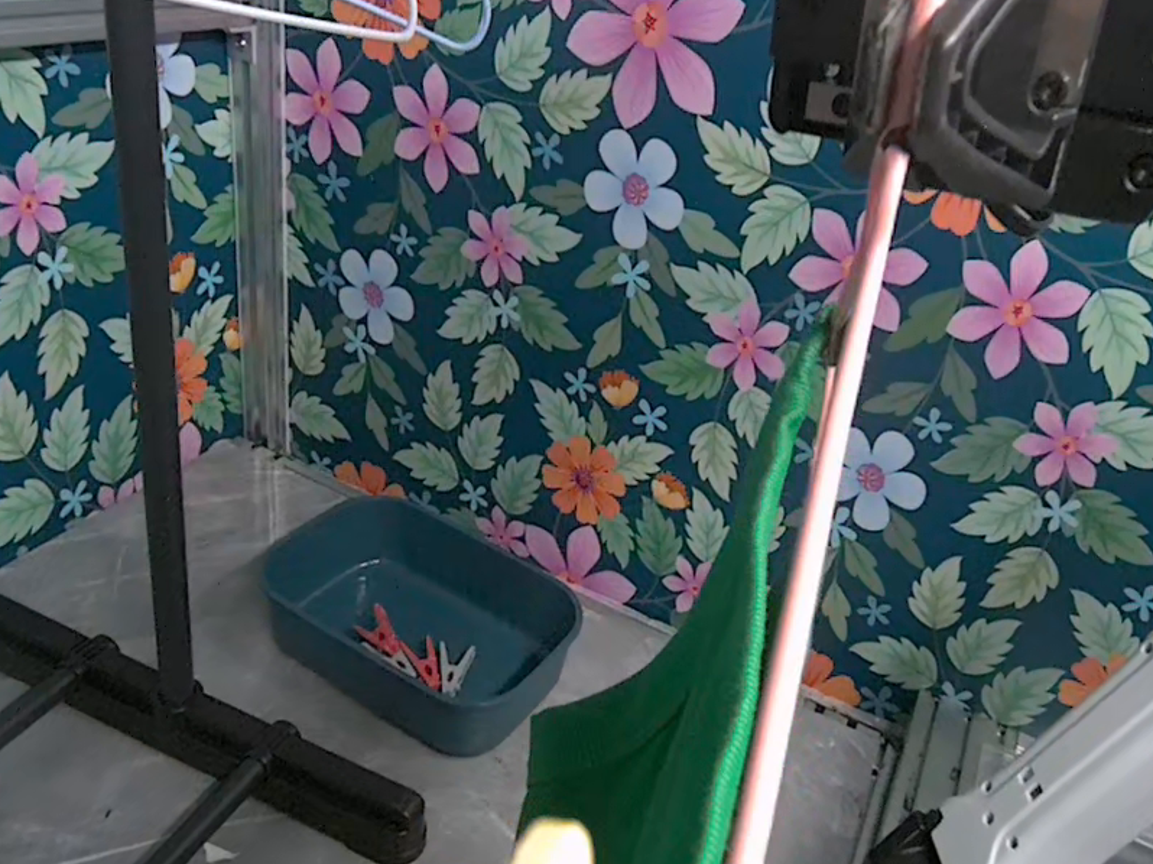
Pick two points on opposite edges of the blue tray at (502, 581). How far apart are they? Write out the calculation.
Actual size ~ 17.5 cm
Opposite edges: (357, 702), (468, 527)
Size in pixels = sqrt((468 - 357)**2 + (702 - 527)**2) = 207 px
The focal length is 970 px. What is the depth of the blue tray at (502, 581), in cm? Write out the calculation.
Distance = focal length * actual size / size in pixels = 970 * 17.5 / 207 = 82.0 cm
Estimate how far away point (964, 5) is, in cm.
18.0
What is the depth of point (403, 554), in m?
0.880
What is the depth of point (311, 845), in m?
0.648
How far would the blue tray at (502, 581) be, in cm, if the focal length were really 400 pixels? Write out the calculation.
Distance = focal length * actual size / size in pixels = 400 * 17.5 / 207 = 33.8 cm
